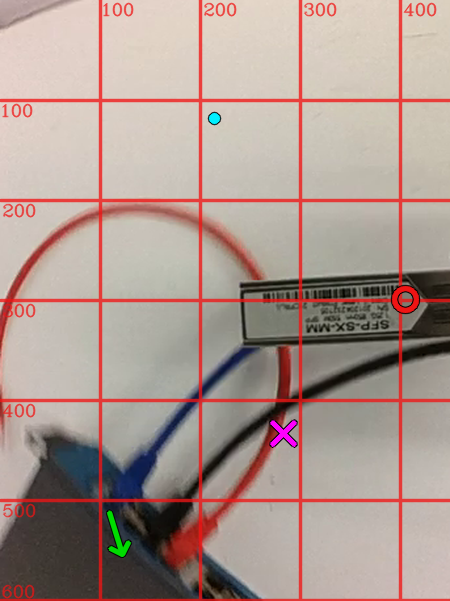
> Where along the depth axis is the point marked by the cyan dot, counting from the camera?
around 26.0 cm
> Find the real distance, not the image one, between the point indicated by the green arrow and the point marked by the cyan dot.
around 24.7 cm
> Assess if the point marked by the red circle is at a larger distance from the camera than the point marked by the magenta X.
no
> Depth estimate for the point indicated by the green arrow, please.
around 19.4 cm
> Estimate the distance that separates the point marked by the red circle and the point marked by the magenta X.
around 13.7 cm
